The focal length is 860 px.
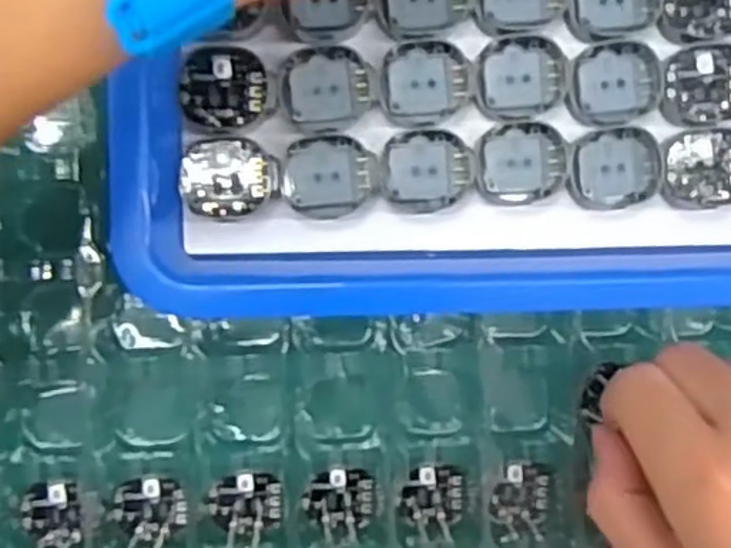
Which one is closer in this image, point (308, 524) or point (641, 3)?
point (641, 3)

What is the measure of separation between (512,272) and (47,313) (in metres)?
0.154

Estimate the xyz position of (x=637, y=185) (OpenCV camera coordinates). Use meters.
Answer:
(0.084, -0.027, 0.261)

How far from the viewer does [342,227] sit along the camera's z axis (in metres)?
0.261

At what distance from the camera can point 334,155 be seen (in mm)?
254

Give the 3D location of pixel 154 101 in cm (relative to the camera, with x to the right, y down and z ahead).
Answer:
(-5.9, -4.9, 24.1)

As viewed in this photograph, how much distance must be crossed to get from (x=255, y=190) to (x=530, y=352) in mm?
104

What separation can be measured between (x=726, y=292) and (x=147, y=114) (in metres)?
0.182

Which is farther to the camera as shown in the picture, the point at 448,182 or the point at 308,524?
the point at 308,524

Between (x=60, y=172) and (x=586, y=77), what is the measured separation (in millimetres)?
166

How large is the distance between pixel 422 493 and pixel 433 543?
0.055 ft

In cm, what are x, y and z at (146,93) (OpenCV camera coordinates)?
(-6.1, -5.0, 23.7)

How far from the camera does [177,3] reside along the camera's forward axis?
0.148 m

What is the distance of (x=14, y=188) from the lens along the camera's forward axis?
28.1 centimetres

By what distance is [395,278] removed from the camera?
26.5 centimetres

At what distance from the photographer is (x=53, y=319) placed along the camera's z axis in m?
0.292

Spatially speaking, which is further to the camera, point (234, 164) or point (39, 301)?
point (39, 301)

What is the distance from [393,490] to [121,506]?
89mm

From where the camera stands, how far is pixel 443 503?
0.966ft

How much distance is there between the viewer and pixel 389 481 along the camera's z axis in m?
0.291

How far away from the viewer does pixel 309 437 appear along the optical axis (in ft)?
0.948
